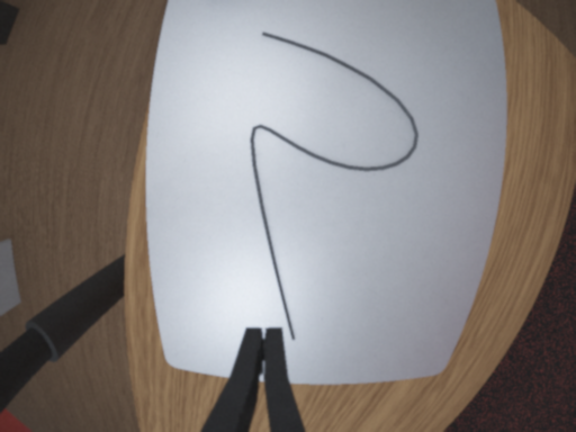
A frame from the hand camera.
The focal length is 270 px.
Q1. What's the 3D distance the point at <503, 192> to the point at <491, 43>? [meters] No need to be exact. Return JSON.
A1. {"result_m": 0.19}

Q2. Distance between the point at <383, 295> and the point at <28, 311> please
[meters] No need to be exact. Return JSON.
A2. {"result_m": 2.09}

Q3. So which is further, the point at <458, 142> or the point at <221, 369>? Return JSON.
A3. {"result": "point at <221, 369>"}

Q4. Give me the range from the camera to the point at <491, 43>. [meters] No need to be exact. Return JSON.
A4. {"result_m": 0.21}

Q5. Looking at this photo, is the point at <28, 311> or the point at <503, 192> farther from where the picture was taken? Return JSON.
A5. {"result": "point at <28, 311>"}

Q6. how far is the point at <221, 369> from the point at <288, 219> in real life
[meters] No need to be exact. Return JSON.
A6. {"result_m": 0.22}

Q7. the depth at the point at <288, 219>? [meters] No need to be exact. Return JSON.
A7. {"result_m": 0.26}

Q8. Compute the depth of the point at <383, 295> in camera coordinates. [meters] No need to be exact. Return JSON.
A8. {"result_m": 0.28}

